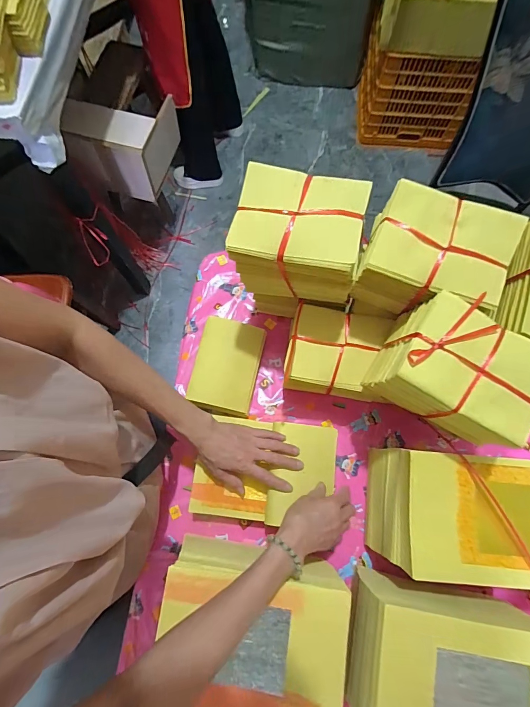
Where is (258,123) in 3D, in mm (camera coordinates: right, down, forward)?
(-31, -1087, 1682)

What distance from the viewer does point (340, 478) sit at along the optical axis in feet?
1.921

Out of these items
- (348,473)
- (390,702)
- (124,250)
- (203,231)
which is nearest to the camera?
(390,702)

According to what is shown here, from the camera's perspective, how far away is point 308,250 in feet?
1.372

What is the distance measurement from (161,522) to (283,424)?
0.888 feet

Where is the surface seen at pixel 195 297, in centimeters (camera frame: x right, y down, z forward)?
(-14.0, -10.9, 68.6)

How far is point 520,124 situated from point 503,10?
0.223 m

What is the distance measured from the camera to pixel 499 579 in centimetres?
40.5

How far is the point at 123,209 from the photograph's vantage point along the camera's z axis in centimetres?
171.1

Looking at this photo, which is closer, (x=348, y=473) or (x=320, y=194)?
(x=320, y=194)

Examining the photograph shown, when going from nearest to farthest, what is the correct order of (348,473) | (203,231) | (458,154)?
(348,473) → (458,154) → (203,231)

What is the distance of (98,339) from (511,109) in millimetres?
1057

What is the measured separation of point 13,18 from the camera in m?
0.719

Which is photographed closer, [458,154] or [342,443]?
[342,443]

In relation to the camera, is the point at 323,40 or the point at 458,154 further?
the point at 323,40

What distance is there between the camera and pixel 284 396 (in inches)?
24.79

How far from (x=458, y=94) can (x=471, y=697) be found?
5.844 ft

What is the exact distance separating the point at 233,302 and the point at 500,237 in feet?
1.430

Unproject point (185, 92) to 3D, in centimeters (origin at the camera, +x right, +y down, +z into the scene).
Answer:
(-28.3, -92.0, 126.3)

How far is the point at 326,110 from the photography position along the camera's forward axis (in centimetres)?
165.9

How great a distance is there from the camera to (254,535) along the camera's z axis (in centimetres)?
55.9

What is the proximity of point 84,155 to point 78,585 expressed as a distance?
1302mm

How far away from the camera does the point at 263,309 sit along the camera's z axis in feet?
2.196
